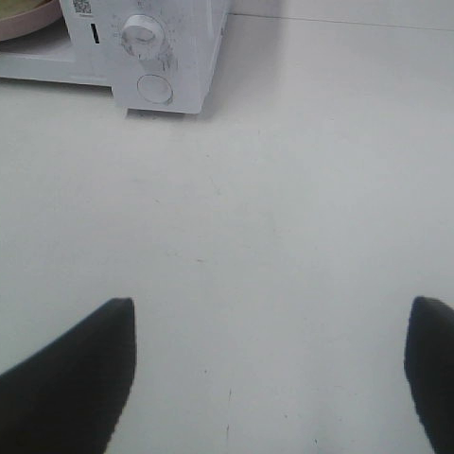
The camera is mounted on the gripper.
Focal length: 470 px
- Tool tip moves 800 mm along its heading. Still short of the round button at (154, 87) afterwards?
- No
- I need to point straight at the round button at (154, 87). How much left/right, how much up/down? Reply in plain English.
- 114 mm to the left and 15 mm up to line up with the round button at (154, 87).
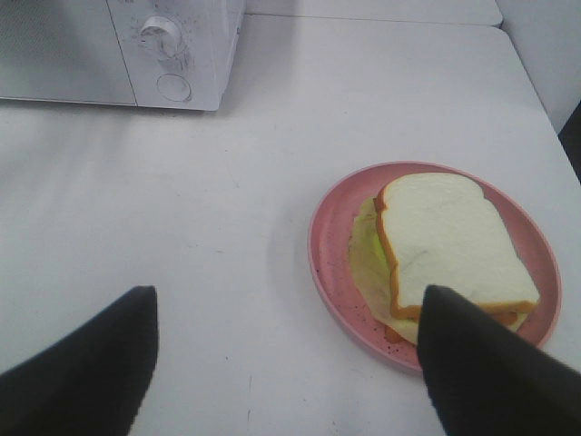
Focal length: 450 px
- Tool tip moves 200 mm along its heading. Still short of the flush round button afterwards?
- Yes
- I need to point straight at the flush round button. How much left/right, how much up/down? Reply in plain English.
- 116 mm to the left and 12 mm up to line up with the flush round button.
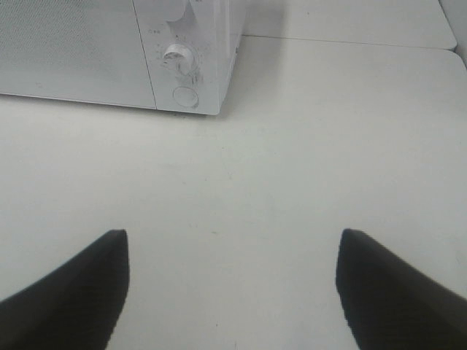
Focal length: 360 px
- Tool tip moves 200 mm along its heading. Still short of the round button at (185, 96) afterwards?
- Yes
